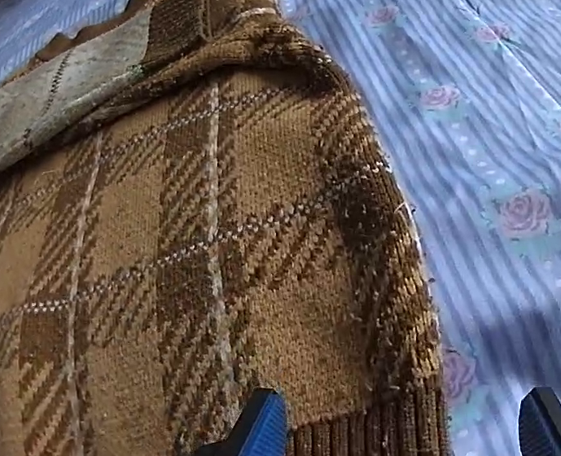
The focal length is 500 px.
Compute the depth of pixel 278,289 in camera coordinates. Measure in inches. 7.4 in
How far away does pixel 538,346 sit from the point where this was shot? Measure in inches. 5.9 in
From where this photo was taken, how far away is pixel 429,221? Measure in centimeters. 18.8 cm
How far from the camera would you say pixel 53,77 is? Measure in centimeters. 35.5 cm
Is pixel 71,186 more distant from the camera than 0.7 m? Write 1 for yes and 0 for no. 0
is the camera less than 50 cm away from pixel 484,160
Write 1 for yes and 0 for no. 1
